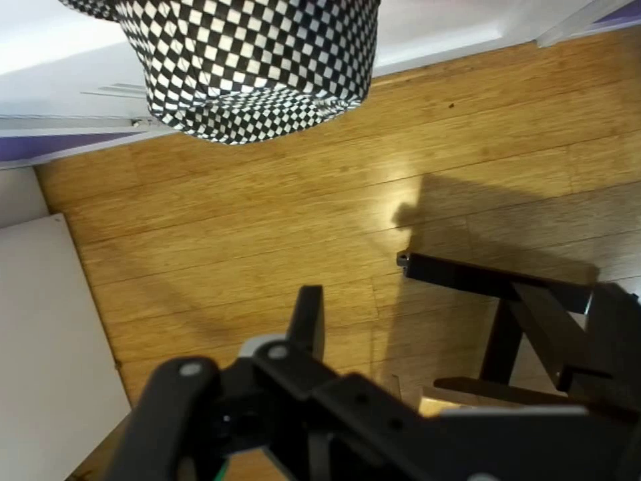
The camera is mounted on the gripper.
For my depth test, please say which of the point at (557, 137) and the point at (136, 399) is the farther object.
The point at (136, 399)
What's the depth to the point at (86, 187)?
About 1.57 m
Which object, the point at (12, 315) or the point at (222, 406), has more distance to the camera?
The point at (12, 315)
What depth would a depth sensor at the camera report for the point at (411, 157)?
About 1.45 m
